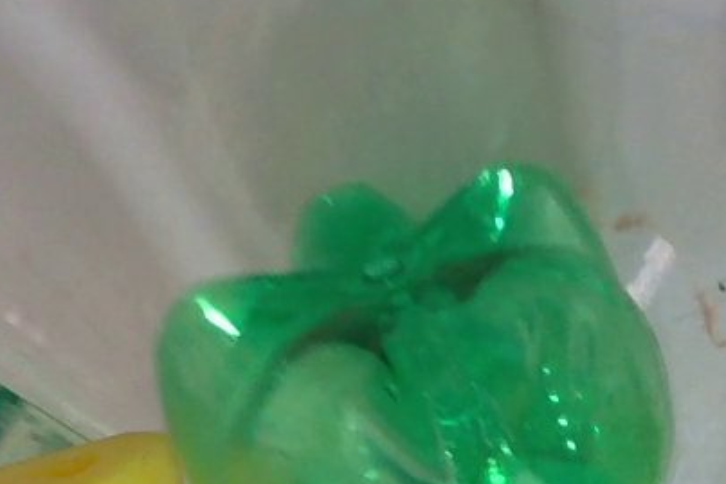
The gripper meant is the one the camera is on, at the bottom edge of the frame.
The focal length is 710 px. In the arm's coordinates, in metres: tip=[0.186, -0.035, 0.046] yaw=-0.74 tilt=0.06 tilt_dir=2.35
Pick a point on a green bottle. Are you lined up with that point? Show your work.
Green bottle: pixel (424, 423)
Where the gripper would land: (480, 470)
Offset right in the picture ~ -0.006 m
Offset up in the picture ~ 0.013 m
Picture right, in the arm's axes = (cos(yaw), sin(yaw)) = (cos(-0.74), sin(-0.74)) = (0.738, -0.674)
Picture up, in the arm's axes = (-sin(yaw), cos(yaw)) = (0.674, 0.738)
Move = offset right * picture right + offset up * picture up = -0.006 * (0.738, -0.674) + 0.013 * (0.674, 0.738) = (0.004, 0.014) m
New position = tip + move = (0.186, -0.035) + (0.004, 0.014) = (0.190, -0.021) m
Distance to move = sqrt(0.004**2 + 0.014**2) = 0.015 m
Lined up (within 0.02 m)? 0.015 < 0.02, so yes
